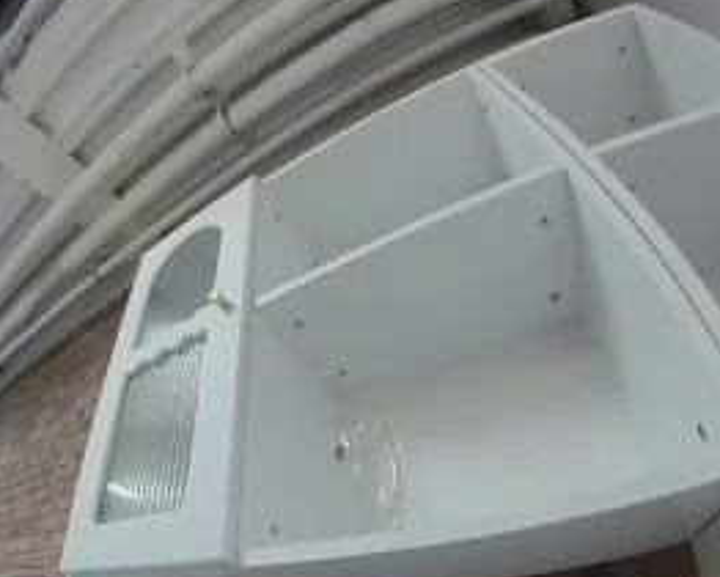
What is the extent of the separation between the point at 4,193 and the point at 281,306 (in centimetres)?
200.4

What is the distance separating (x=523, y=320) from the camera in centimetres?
59.1

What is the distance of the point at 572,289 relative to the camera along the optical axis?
55.8 centimetres

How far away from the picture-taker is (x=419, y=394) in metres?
0.616

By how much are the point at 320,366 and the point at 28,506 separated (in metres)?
1.372

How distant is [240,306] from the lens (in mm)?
507

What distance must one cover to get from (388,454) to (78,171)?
182.0cm

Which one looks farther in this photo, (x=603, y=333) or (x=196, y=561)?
(x=603, y=333)

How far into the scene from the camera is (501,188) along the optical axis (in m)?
0.464

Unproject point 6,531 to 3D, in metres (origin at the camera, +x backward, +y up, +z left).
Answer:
(-1.015, -0.874, 1.337)

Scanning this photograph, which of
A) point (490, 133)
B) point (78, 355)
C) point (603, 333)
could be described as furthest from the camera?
point (78, 355)

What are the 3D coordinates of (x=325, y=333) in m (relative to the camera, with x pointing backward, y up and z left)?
(-0.573, -0.061, 0.046)

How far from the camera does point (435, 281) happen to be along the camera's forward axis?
532 millimetres

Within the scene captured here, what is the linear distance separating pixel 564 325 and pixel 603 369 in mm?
84

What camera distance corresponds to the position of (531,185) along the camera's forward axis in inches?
17.98

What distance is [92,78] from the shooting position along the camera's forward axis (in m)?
1.431

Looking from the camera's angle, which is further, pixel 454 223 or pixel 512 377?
pixel 512 377

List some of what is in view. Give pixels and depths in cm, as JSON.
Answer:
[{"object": "shelf", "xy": [518, 512], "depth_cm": 25.0}]
